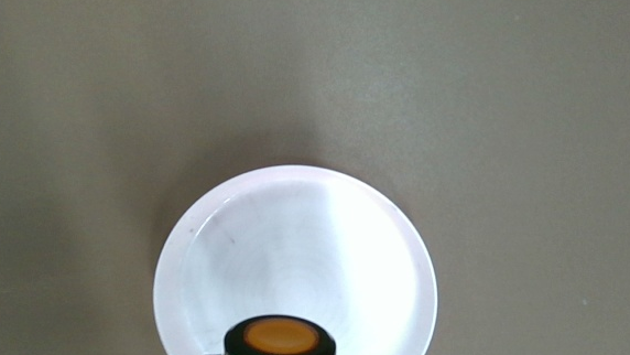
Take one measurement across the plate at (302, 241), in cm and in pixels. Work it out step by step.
True size ≈ 18.3 cm
Opposite edges: (157, 262), (436, 294)
Size in pixels = √((436 − 157)² + (294 − 262)²) = 281 px
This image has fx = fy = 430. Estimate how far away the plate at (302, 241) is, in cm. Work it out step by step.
Depth = focal length × true size / size in pixels = 430 × 18.3 / 281 = 28.0 cm
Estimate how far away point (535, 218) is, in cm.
28.0
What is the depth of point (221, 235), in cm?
28.1
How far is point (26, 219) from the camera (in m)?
0.29
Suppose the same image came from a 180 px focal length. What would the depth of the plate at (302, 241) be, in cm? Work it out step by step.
Depth = focal length × true size / size in pixels = 180 × 18.3 / 281 = 11.7 cm
